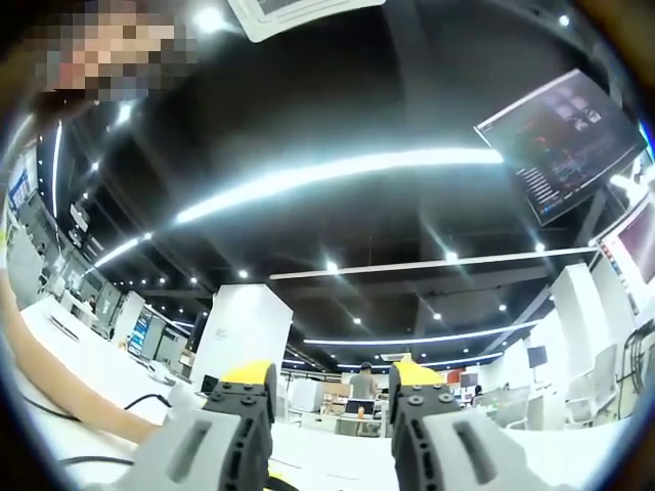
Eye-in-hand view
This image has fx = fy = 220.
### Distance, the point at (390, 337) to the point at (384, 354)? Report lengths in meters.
Approx. 0.713 m.

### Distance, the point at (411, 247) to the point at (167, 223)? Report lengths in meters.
Approx. 3.881 m.

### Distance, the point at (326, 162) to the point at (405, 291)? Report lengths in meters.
Approx. 2.491 m.

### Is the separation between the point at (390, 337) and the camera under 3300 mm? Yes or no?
No.

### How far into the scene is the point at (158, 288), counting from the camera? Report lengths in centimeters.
Approx. 423.0 cm.

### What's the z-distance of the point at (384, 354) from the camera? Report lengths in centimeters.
Approx. 522.6 cm.

